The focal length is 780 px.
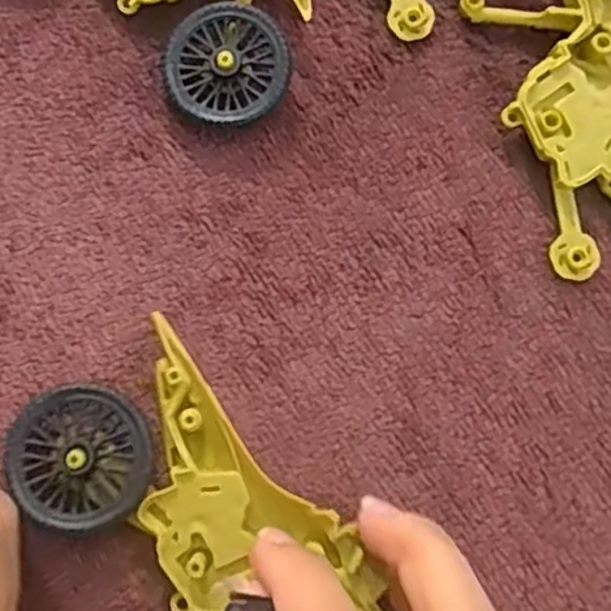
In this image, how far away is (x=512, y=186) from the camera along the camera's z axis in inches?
9.42

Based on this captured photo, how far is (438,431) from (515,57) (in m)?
0.119

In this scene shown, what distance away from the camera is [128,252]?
0.752 feet

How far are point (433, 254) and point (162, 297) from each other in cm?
8.1

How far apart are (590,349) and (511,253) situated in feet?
0.118

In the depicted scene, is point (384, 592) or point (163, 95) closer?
point (384, 592)

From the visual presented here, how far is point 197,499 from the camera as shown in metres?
0.211

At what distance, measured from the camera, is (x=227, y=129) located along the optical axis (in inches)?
9.23

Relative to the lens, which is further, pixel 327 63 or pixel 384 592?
pixel 327 63

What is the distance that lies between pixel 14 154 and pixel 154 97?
0.045m

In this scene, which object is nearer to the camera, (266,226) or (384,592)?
(384,592)

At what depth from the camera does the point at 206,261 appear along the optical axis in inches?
9.07

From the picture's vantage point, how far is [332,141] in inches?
9.37

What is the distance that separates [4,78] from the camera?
0.233m

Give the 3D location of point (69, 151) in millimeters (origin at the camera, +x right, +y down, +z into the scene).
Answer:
(-71, -47, 232)

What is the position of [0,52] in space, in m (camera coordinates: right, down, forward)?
(-0.094, -0.078, 0.234)

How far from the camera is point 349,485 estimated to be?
0.224 metres

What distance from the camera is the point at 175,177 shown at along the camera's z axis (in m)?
0.233

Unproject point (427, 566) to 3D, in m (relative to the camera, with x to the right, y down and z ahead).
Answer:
(0.027, 0.058, 0.181)

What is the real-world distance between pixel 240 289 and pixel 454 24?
109 millimetres

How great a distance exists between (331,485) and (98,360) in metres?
0.075
